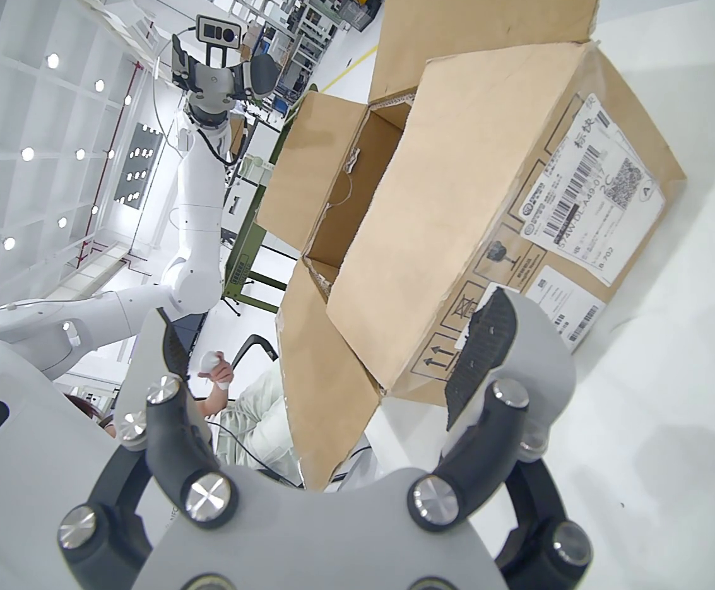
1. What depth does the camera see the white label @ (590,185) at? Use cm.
Approximately 18.7 centimeters
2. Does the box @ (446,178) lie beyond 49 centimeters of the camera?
No
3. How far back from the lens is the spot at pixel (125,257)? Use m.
Approximately 5.786 meters
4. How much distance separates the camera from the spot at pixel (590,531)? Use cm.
Approximately 21.5 centimeters
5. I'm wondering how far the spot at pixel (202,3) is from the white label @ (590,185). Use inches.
Approximately 286.8 inches
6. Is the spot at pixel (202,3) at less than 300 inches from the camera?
Yes
